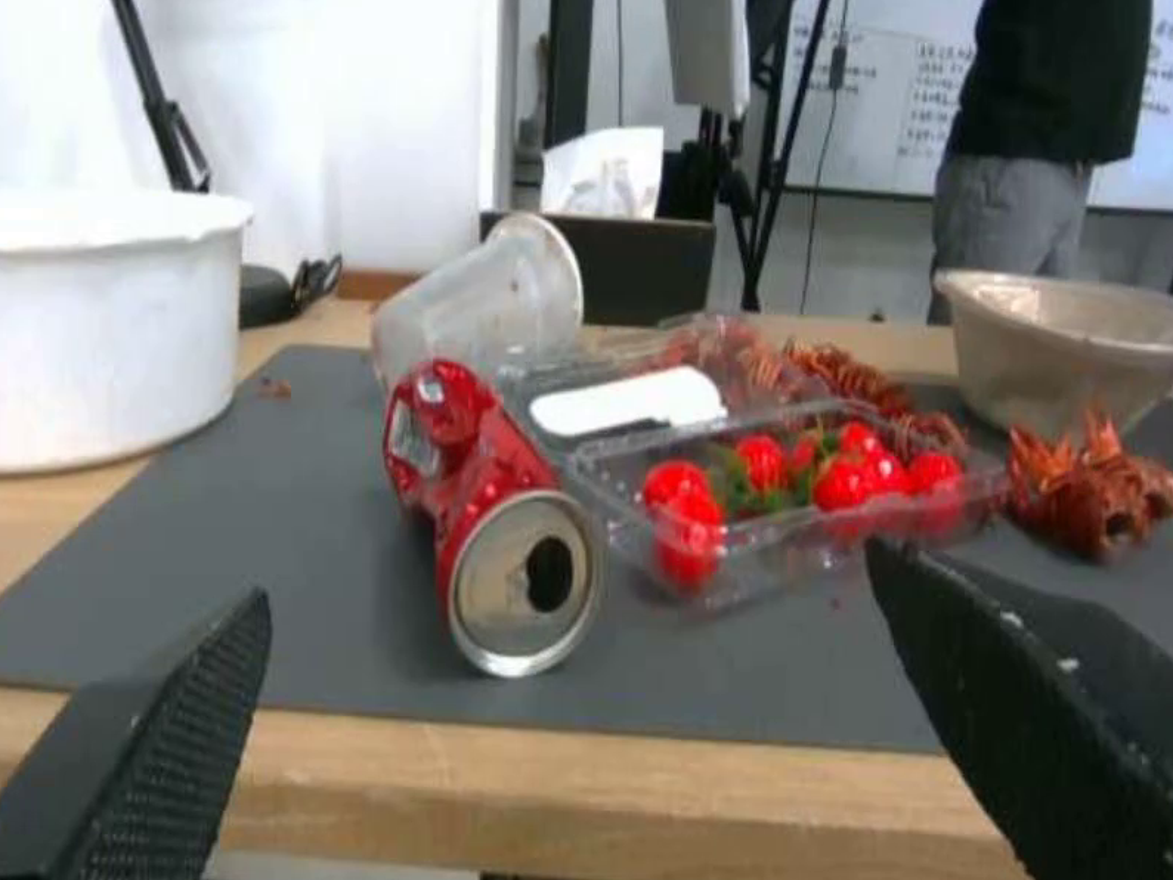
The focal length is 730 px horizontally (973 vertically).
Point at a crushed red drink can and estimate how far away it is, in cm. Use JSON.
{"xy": [516, 547], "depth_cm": 23.5}
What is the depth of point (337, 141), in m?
0.75
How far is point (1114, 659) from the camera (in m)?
0.08
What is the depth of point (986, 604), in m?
0.09
